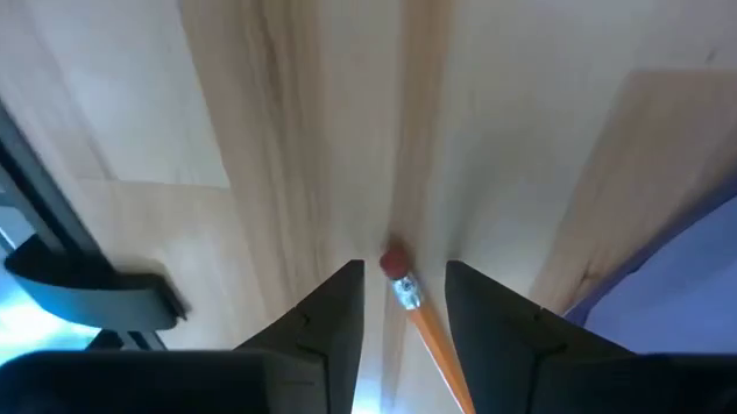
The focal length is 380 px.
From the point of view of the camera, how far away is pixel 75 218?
0.119m

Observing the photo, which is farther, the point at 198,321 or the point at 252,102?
the point at 198,321

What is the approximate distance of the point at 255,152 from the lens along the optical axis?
0.309ft

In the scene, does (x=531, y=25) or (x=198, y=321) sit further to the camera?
(x=198, y=321)

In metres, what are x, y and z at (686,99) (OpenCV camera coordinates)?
(0.062, -0.021, 0.073)

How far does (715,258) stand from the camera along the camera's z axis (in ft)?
0.296

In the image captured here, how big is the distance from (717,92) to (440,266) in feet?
0.237

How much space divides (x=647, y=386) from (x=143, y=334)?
182 mm

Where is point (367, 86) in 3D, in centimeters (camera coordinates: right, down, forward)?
(0.0, -2.5, 8.0)

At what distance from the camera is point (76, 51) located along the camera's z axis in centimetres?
8.3

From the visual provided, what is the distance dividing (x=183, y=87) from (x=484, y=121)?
67 mm

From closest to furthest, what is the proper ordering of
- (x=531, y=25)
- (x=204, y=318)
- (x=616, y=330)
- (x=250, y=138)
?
(x=531, y=25) → (x=250, y=138) → (x=616, y=330) → (x=204, y=318)

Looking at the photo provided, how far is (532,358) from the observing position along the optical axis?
6.0 centimetres

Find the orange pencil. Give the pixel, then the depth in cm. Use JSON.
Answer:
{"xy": [422, 318], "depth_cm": 12.2}

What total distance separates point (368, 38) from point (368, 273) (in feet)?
0.228

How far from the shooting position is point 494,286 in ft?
0.283

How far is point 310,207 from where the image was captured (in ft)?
0.339

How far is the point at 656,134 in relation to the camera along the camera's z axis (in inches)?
3.06
